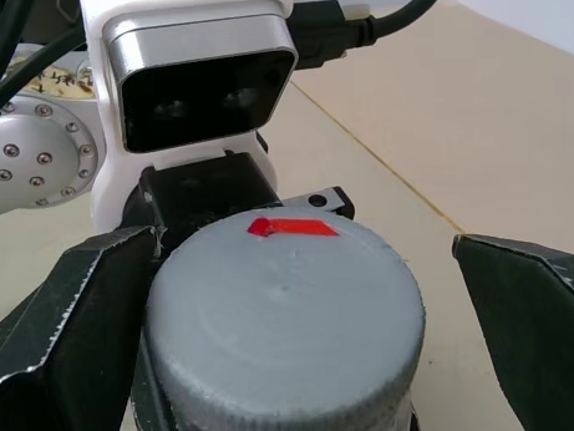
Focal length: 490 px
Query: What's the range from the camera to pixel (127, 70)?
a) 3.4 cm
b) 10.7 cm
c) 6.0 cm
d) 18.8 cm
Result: b) 10.7 cm
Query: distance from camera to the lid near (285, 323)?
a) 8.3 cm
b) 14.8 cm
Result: a) 8.3 cm
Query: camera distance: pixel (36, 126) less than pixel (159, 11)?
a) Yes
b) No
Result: b) No
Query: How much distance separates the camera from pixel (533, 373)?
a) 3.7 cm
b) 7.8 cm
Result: b) 7.8 cm
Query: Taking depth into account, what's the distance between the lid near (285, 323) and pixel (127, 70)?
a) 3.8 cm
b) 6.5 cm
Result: b) 6.5 cm
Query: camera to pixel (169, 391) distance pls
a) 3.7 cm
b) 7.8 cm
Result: b) 7.8 cm
